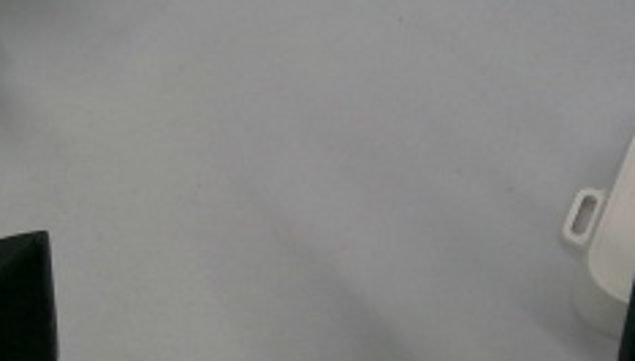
I'd like the distance from the camera to the spot at (617, 218). No need to be exact.

17 cm

Along the viewing direction, how far away is the spot at (47, 14)? No need to be exact.

33 cm

The spot at (351, 145) closer than 60 cm to the lens? (yes/no)

yes

Find the distance between the spot at (519, 90) and the camera. No need to be exact.

24 cm

Camera distance of the spot at (131, 47)? No need to be exact.

30 cm

What depth does the camera see the spot at (470, 354) at? No need to be exact.

19 cm

So how far away from us is the spot at (14, 90) in this picture? No need to be exact.

30 cm

Let me check the distance from the spot at (519, 90) to the spot at (617, 218). No need to be exact.

8 cm

